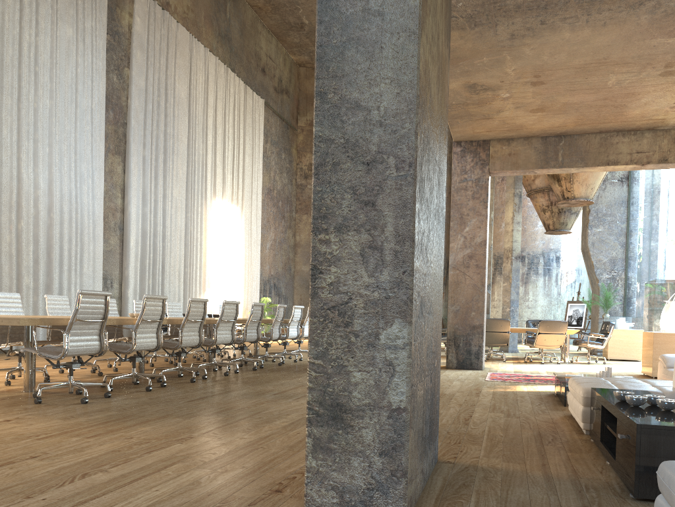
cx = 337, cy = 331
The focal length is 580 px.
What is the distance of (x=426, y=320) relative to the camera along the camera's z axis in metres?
2.78

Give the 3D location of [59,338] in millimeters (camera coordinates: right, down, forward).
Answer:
(-3530, 89, 7361)

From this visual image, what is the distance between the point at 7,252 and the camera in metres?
10.6

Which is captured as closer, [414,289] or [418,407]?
[414,289]

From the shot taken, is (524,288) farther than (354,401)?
Yes

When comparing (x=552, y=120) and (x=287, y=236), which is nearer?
(x=552, y=120)

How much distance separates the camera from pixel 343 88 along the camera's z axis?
2415mm

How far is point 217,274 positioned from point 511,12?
13788mm

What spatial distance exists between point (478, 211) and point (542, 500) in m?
7.68

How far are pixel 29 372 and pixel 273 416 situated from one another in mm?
2800

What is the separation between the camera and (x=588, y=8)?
555 cm

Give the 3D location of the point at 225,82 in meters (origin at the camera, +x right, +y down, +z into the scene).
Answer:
(-3.54, -7.86, 18.27)

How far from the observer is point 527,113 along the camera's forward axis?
8388 mm

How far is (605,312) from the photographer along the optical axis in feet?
47.9

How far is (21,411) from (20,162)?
25.9 feet

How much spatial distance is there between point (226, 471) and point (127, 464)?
568 mm

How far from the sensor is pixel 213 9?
58.3 feet

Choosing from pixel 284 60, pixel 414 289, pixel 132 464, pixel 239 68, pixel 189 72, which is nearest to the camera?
pixel 414 289

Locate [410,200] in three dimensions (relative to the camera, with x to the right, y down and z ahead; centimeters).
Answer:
(30, -53, 235)

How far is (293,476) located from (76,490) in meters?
1.04

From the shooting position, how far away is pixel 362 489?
2422 millimetres

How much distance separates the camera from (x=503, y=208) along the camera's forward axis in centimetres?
2260

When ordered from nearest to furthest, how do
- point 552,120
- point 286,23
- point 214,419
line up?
point 214,419, point 552,120, point 286,23
